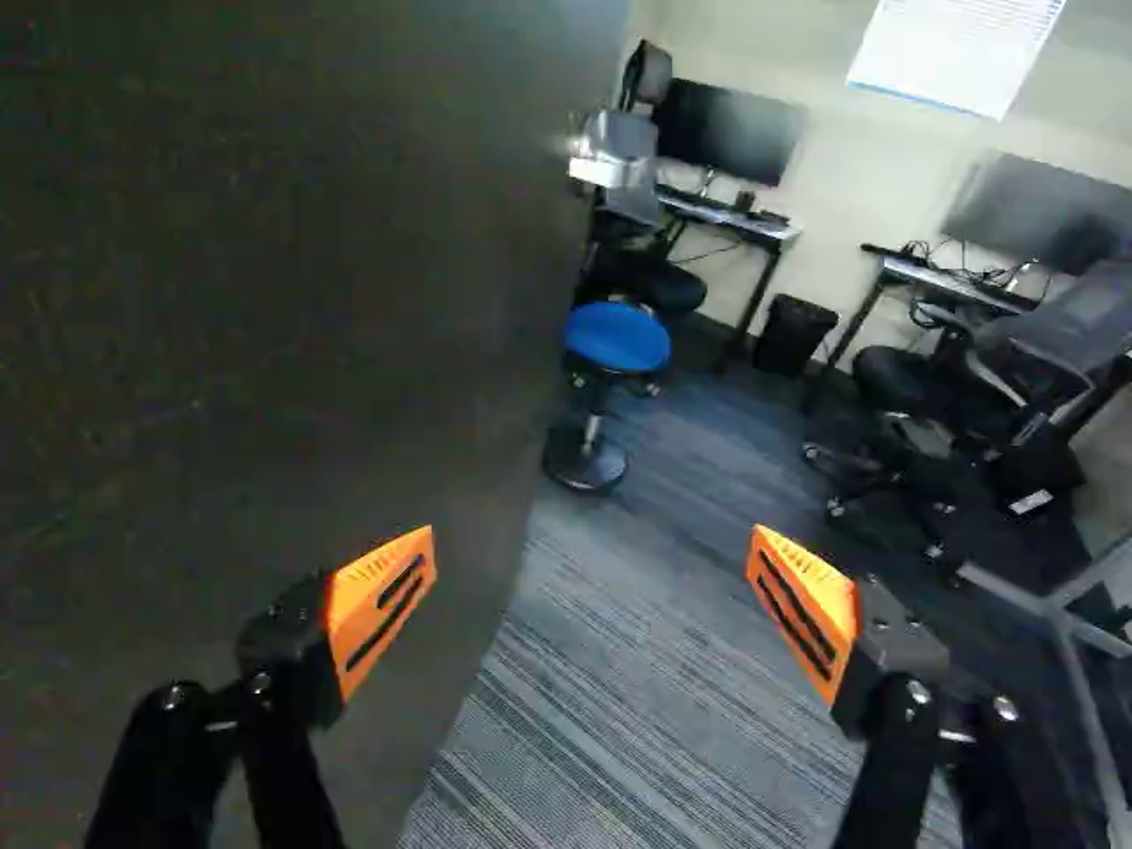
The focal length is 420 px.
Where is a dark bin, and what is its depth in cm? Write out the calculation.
Position in the image: (795, 331)
Edges: (765, 328), (816, 347)
Size in pixels = √((816 − 765)² + (347 − 328)²) = 54 px
Real size ≈ 31.0 cm
Distance = focal length × real size / size in pixels = 420 × 31.0 / 54 = 241.1 cm
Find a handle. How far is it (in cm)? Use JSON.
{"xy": [607, 168], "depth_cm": 42.1}
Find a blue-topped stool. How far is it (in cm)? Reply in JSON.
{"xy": [618, 335], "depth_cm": 120.2}
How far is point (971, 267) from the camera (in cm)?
205.5
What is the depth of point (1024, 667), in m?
1.244
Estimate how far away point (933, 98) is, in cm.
187.6
